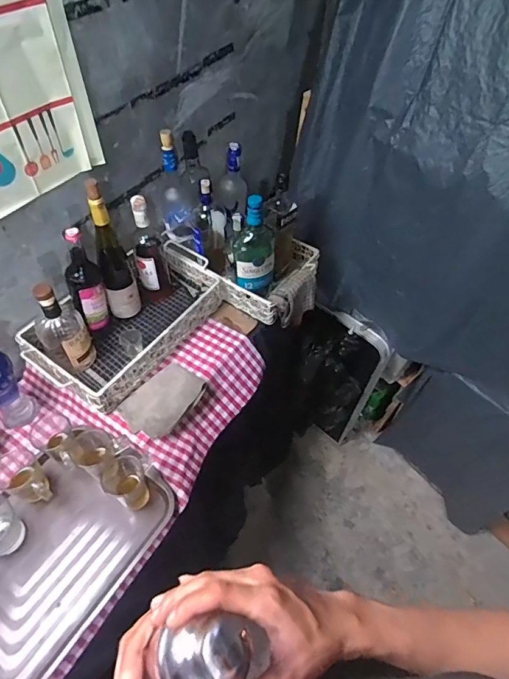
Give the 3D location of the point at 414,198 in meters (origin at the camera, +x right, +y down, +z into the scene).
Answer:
(0.358, -0.316, 0.945)

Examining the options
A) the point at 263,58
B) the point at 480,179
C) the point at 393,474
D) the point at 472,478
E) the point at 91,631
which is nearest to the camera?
the point at 91,631

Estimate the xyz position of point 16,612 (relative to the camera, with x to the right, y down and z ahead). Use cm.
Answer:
(-39.7, 45.4, 71.6)

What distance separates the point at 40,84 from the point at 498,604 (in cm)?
178.1

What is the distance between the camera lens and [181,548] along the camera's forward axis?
54.31 inches

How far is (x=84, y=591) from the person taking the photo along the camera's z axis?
75.2 centimetres

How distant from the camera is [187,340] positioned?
1001 mm

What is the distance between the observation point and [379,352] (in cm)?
121.4

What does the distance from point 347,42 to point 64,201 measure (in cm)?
67.3

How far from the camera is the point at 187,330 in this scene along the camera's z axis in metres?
1.015

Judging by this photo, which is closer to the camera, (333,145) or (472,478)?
(333,145)

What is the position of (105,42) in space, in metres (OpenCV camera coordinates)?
(-0.269, -0.534, 0.757)

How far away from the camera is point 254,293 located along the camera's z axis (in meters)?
1.009

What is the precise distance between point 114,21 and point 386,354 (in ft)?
3.241

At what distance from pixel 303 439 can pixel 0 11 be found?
139.2 centimetres

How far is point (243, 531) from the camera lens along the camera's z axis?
1.461m

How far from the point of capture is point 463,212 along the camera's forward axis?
2.896 feet

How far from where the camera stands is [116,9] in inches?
29.28

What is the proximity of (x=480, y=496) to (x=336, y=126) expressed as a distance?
1.190 metres

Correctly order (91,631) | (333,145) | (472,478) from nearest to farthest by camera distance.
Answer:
(91,631) → (333,145) → (472,478)

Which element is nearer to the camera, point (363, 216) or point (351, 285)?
point (363, 216)

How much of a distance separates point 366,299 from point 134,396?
0.681 m

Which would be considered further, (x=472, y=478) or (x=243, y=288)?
(x=472, y=478)
